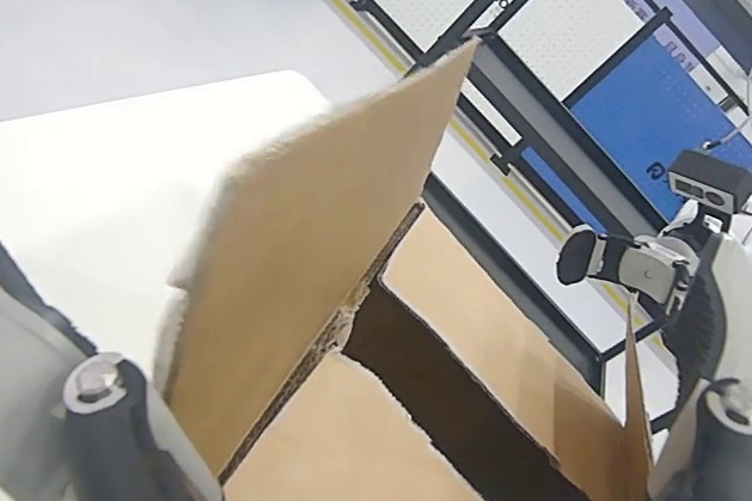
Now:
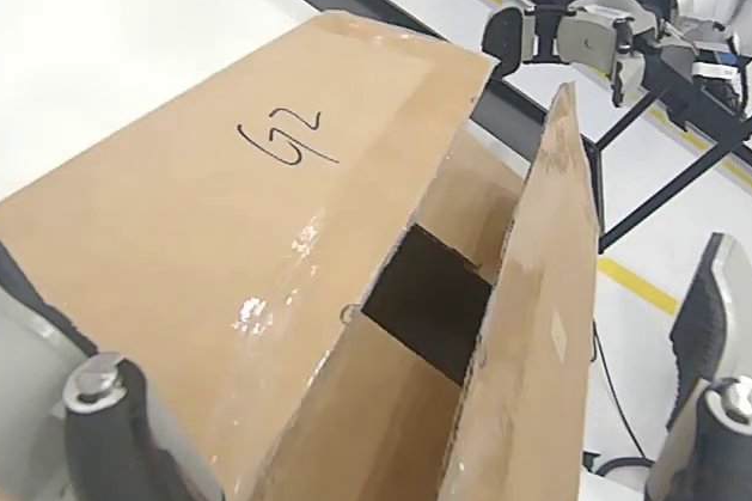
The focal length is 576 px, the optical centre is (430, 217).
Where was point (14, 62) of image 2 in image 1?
[180, 180]
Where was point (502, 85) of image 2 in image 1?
[526, 279]
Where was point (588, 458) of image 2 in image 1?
out of view
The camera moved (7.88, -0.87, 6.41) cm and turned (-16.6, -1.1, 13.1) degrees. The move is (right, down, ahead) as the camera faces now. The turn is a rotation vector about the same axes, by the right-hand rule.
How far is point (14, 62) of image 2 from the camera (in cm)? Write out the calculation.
Same point in image 1: (180, 180)
Lens distortion: too large to triangulate
Depth by eye ≈ 40.3 cm
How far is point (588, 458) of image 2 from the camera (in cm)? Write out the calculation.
Same point in image 1: out of view, so can't triangulate
Depth by eye ≈ 129.9 cm
